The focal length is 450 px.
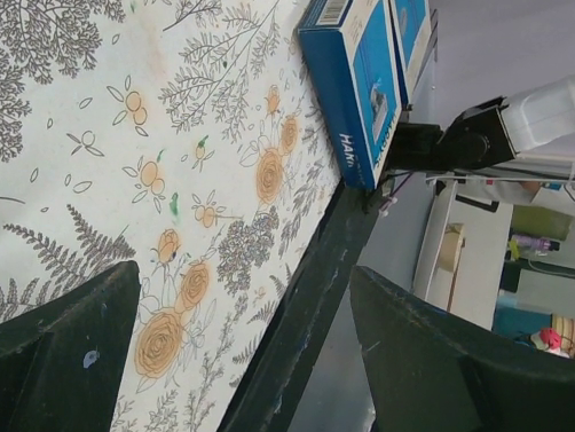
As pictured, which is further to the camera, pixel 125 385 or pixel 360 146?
pixel 360 146

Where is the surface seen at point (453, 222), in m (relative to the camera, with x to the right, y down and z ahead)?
(0.374, 0.016, 1.054)

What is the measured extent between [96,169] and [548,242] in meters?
3.126

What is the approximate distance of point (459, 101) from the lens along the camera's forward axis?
858 millimetres

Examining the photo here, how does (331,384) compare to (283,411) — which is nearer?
(283,411)

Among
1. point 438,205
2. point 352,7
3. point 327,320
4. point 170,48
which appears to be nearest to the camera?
point 170,48

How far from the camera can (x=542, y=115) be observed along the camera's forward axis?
0.494 m

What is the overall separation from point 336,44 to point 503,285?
2915mm

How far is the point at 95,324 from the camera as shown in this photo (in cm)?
10.4

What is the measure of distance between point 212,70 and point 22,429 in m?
0.222

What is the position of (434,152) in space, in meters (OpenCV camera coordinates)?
(0.176, -0.076, 0.559)

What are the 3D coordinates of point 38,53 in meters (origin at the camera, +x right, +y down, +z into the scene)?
(-0.093, -0.061, 0.160)

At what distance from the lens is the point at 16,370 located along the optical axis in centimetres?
6.8

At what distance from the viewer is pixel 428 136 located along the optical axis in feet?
1.858

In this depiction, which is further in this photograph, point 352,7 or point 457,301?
point 457,301

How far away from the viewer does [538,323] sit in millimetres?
2442

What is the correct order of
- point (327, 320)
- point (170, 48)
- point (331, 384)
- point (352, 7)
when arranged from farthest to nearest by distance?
point (331, 384), point (327, 320), point (352, 7), point (170, 48)

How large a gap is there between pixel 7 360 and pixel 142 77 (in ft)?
0.556

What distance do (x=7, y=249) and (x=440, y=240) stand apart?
89.5 centimetres

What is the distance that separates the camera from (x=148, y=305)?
0.780ft

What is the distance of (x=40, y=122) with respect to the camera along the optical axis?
0.542ft

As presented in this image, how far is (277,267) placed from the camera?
1.237 feet

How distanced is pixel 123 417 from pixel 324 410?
0.388 m
